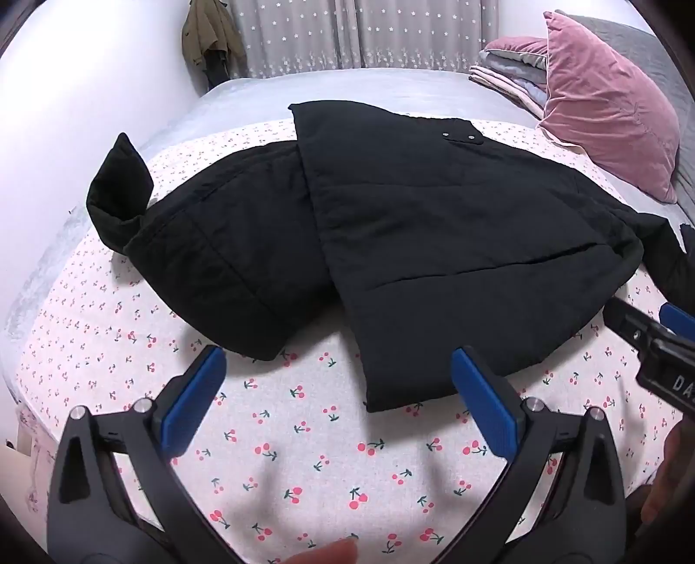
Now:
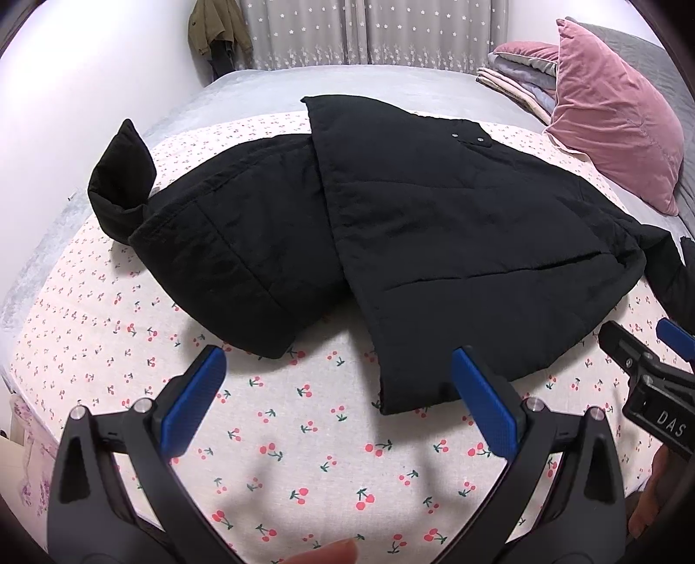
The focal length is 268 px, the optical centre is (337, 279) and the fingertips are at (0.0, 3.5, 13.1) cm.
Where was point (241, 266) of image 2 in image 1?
[229, 271]
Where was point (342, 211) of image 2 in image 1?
[327, 215]
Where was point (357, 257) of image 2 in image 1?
[343, 259]
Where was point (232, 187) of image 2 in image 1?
[219, 196]
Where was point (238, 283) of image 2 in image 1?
[227, 288]
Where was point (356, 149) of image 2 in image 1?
[339, 154]
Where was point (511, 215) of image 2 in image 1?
[500, 210]
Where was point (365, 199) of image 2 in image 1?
[350, 202]
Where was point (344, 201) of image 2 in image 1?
[329, 205]
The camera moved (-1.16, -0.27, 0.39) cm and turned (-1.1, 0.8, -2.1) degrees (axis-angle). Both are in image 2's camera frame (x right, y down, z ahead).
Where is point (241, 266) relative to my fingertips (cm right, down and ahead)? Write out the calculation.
Same point in image 1: (229, 271)
Lens distortion: too large to triangulate
Depth ≈ 14.9 cm
Right of the camera ≈ -5.5 cm
Down from the camera ≈ -0.7 cm
Offset = (right, down, depth) − fingertips = (-5.5, -0.7, 14.9) − (0.0, 3.5, 13.1) = (-5.5, -4.2, 1.8) cm
If I closed now, would that point be between the fingertips? no
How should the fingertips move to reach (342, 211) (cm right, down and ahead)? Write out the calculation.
Same point in image 1: (327, 215)
Lens distortion: small
Without the rotation = (327, 215) rotated by (1.1, -0.8, 2.1) degrees = (326, 209)
Disparity in x = 326 − 342 = -16 px
Pixels from centre = 326 − 337 = -11 px
Depth = (focal length × move right − pixels from centre × move ahead) / disparity = (268 × (-1.16) − (-11) × 0.39) / (-16) = (-310.88 − (-4.29)) / (-16) = -306.59 / (-16) = 19.2 cm
Right of the camera = (x − centre x) × depth / focal length = (342 − 337) × 19.2 / 268 = 0.4 cm
Down from the camera = (y − centre y) × depth / focal length = (211 − 279) × 19.2 / 268 = -4.9 cm
Offset = (right, down, depth) − fingertips = (0.4, -4.9, 19.2) − (0.0, 3.5, 13.1) = (0.4, -8.4, 6.1) cm
If I closed now, would that point be between the fingertips? no
